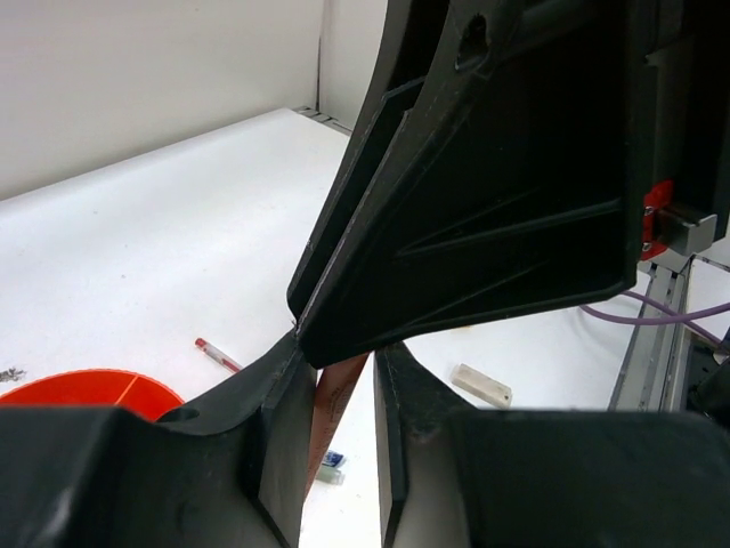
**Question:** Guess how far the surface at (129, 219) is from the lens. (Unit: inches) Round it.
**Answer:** approx. 22 inches

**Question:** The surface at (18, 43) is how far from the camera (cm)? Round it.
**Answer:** approx. 48 centimeters

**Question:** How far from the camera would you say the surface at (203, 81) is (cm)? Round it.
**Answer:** approx. 69 centimeters

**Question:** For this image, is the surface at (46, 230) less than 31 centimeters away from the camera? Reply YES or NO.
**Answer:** NO

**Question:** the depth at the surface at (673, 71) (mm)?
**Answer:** approx. 77 millimeters

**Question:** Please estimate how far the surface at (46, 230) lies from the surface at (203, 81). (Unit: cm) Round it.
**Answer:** approx. 33 centimeters

